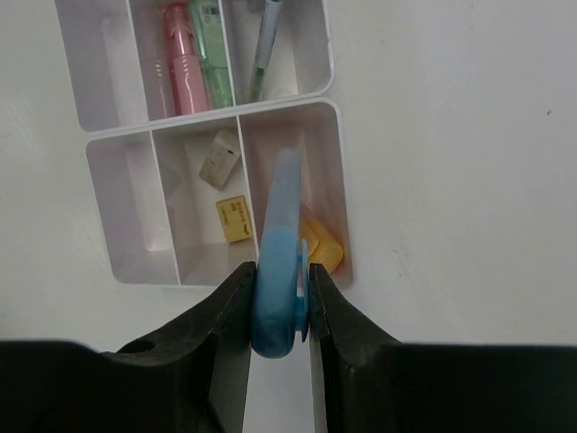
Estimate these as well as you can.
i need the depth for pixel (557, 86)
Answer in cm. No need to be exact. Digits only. 33
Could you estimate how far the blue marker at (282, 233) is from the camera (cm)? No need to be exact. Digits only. 15
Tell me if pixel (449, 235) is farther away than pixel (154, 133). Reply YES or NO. YES.
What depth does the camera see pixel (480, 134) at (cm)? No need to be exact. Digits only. 33
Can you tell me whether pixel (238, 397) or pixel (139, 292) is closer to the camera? pixel (238, 397)
